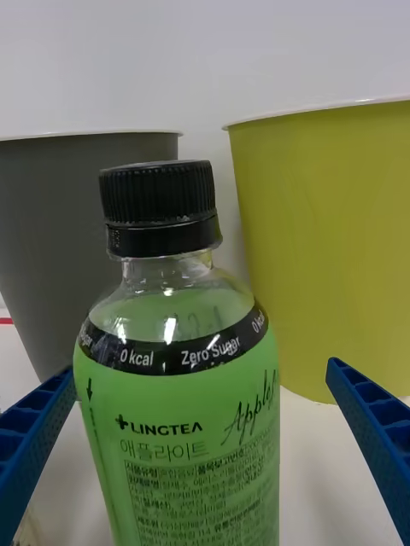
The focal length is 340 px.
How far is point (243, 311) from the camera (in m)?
0.089
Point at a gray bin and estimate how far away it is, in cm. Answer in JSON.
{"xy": [60, 231], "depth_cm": 23.4}
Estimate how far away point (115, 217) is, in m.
0.082
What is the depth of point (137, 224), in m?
0.079
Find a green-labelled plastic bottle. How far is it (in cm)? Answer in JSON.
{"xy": [183, 392], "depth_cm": 7.7}
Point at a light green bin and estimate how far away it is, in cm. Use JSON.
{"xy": [342, 240], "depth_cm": 22.1}
